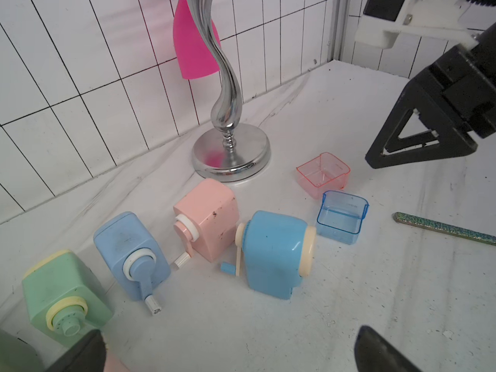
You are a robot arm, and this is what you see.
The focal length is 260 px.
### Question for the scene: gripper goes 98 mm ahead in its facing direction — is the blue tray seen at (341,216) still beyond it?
yes

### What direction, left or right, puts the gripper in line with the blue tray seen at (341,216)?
In the photo, the blue tray seen at (341,216) is found to the right of the gripper.

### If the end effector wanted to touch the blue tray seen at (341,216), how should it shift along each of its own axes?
Measured from the fingertips in gripper coordinates, the blue tray seen at (341,216) lies 165 mm right, 98 mm down and 235 mm forward.

